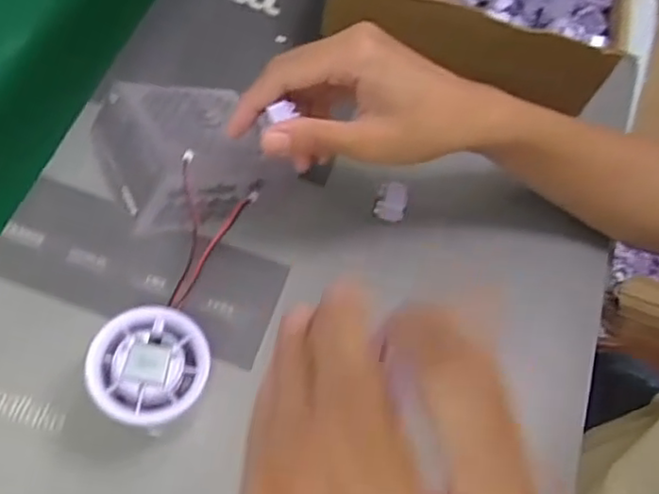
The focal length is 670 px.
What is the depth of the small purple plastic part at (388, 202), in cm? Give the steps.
Endpoints: (390, 181), (390, 223)
Actual size ≈ 2.7 cm
Apparent size = 223 - 181 = 42 px
Depth = focal length · actual size / apparent size = 670 · 2.7 / 42 = 43.1 cm
